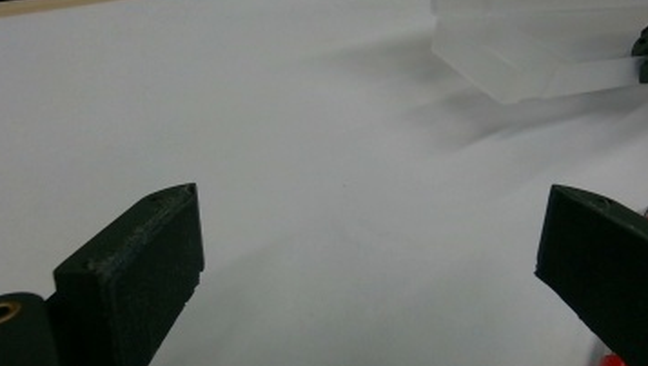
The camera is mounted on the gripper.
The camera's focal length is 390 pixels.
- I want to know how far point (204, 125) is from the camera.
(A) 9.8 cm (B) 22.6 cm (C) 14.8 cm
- B
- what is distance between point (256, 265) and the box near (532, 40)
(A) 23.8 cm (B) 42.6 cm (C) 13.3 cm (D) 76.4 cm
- A
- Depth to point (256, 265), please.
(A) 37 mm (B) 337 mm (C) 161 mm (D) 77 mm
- C
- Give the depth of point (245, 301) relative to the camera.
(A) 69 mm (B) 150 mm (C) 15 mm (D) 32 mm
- B
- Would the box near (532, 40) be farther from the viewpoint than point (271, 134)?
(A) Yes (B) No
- A
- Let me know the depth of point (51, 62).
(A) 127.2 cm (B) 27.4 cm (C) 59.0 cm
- B
